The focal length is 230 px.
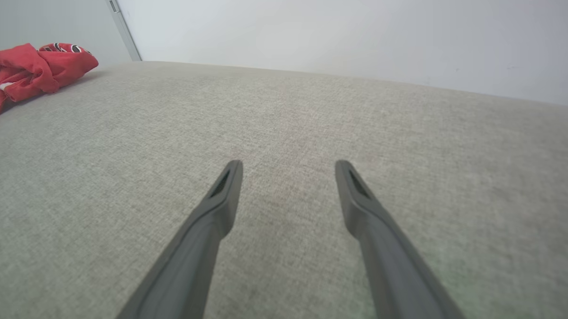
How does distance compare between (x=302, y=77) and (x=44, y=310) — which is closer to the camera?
(x=44, y=310)

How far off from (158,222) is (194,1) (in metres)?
0.640

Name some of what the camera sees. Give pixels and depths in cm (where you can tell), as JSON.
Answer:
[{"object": "garment", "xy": [26, 68]}, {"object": "pale wall", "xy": [338, 29], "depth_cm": 42.5}]

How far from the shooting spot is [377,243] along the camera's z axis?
68 millimetres

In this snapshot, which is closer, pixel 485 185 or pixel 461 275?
pixel 461 275

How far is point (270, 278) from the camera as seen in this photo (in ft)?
0.286

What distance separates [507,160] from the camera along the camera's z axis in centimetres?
12.5

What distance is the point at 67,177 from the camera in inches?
5.82

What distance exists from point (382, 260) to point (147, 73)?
398 millimetres

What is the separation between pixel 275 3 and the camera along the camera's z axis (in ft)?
1.506

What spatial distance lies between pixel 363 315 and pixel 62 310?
11.3cm

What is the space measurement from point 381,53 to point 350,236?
0.415 m

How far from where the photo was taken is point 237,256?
95 mm

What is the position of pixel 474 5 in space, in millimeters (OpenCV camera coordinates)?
(277, -225, 314)

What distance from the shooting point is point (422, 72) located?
1.298 feet

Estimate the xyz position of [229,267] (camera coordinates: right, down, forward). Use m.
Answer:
(-0.022, 0.043, 0.092)

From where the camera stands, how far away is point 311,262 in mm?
90

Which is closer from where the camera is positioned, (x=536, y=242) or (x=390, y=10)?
(x=536, y=242)
